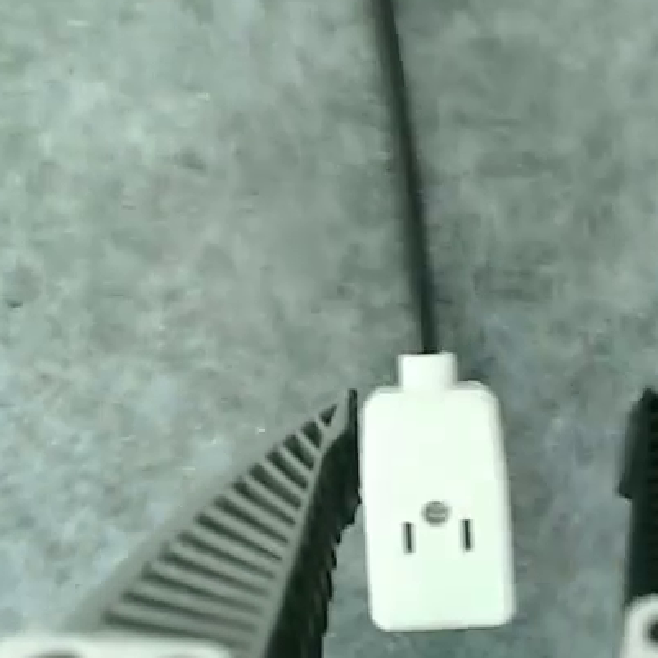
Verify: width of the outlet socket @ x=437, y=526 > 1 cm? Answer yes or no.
yes
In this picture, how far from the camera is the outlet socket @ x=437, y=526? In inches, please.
4.8
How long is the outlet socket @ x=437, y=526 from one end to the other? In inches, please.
1.8
